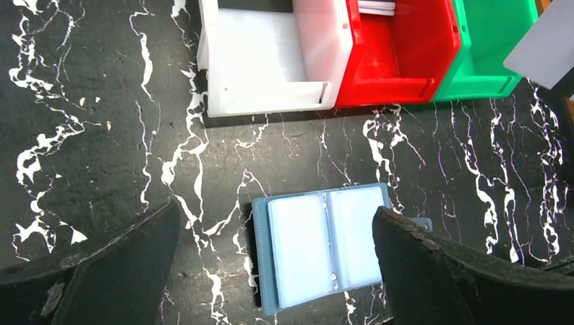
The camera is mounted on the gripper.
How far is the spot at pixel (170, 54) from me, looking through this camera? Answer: Estimated at 302 mm.
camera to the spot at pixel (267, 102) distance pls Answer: Depth: 290 mm.
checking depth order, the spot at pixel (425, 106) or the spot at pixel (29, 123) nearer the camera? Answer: The spot at pixel (29, 123) is closest.
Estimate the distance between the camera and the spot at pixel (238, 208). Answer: Maybe 304 mm.
